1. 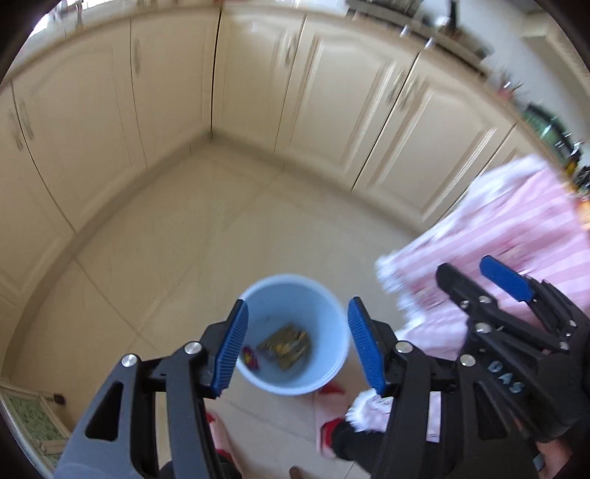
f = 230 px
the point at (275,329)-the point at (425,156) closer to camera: The point at (275,329)
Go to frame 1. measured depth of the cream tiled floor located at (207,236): 80cm
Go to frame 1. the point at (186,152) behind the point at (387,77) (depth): 44cm
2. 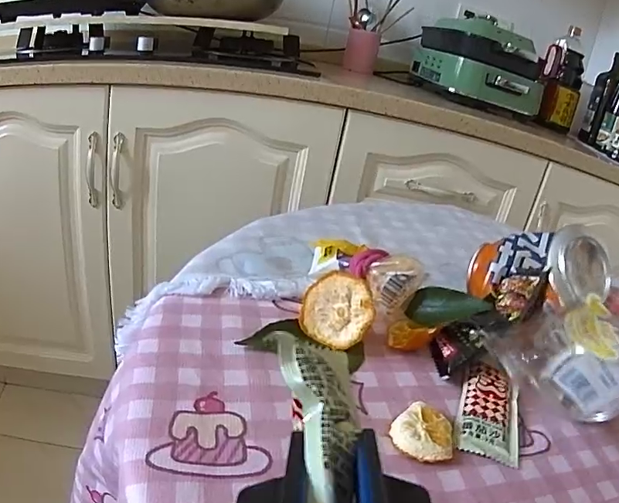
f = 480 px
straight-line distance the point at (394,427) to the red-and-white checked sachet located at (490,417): 6cm
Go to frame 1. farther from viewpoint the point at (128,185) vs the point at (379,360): The point at (128,185)
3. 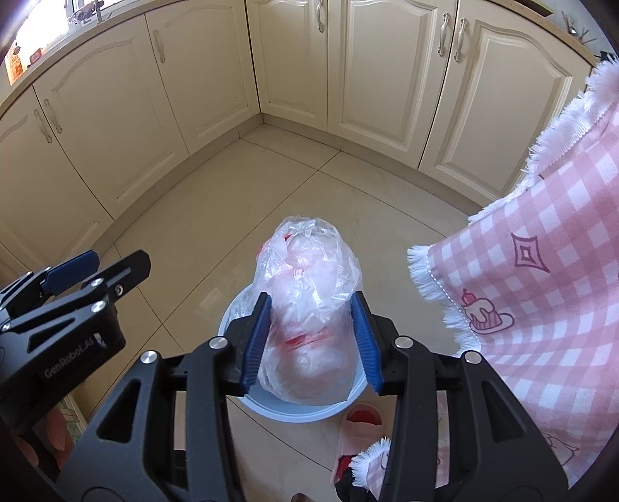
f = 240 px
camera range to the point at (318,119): 93cm
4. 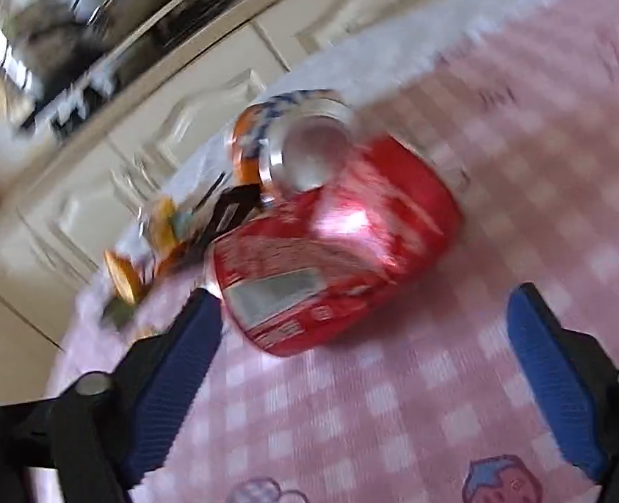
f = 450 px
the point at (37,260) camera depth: 114cm
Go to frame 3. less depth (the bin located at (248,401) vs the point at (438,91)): The bin located at (248,401)
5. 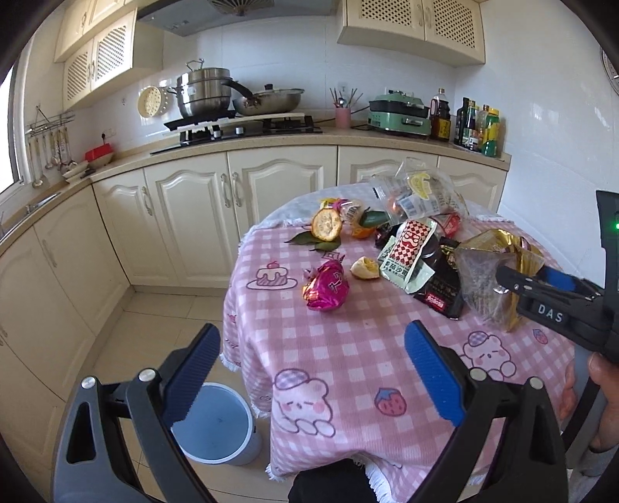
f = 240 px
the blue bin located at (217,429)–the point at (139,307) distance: 94cm
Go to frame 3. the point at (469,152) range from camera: 60cm
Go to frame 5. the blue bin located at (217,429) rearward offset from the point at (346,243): 28cm
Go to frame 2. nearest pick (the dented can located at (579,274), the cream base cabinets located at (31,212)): The dented can
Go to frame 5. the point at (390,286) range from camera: 25cm
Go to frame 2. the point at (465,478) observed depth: 20cm
